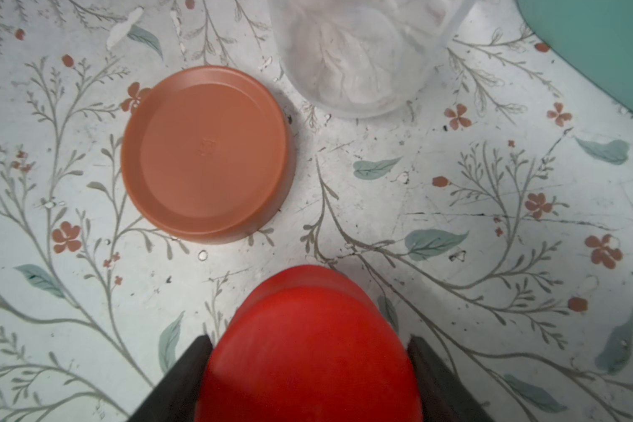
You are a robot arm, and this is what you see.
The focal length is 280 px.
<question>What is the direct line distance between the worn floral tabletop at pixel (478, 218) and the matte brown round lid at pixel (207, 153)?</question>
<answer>Best guess: 13.9 cm.</answer>
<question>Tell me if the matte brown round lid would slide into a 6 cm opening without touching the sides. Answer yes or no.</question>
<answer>No</answer>
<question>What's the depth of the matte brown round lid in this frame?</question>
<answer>Estimated at 13.5 cm.</answer>
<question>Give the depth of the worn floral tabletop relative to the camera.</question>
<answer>Looks like 14.5 cm.</answer>
